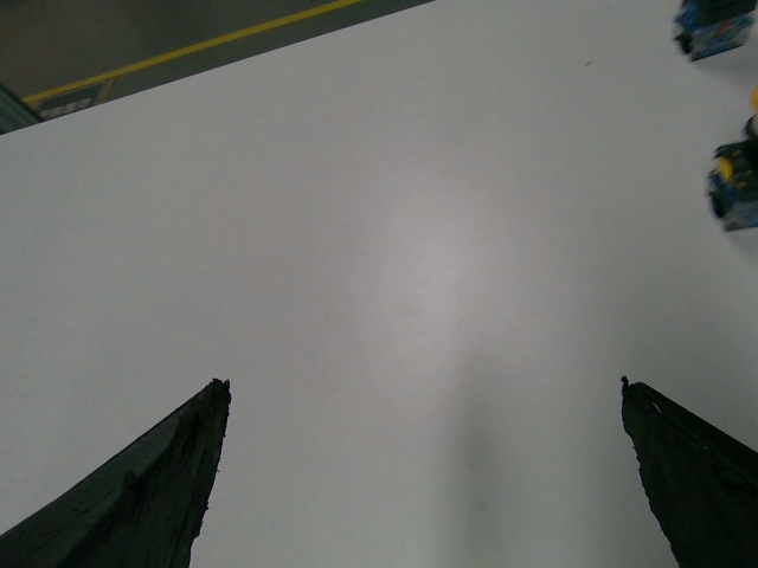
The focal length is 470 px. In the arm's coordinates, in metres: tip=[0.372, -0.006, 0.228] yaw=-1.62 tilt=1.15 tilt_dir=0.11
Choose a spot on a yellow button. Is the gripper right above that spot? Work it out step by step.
Yellow button: pixel (726, 167)
Going straight down, the gripper lands at: (504, 512)
Error right in the image ~ 0.134 m
Error up in the image ~ 0.144 m
Image right, in the arm's axes = (cos(yaw), sin(yaw)) = (cos(-1.62), sin(-1.62)) = (-0.049, -0.999)
Image up, in the arm's axes = (-sin(yaw), cos(yaw)) = (0.999, -0.049)
Move = error right * image right + error up * image up = 0.134 * (-0.049, -0.999) + 0.144 * (0.999, -0.049) = (0.137, -0.141) m
Goal = tip + move = (0.372, -0.006) + (0.137, -0.141) = (0.509, -0.147) m
Length of the move = sqrt(0.137**2 + (-0.141)**2) = 0.197 m
Lined up (within 0.02 m)? 0.197 >= 0.02, so no
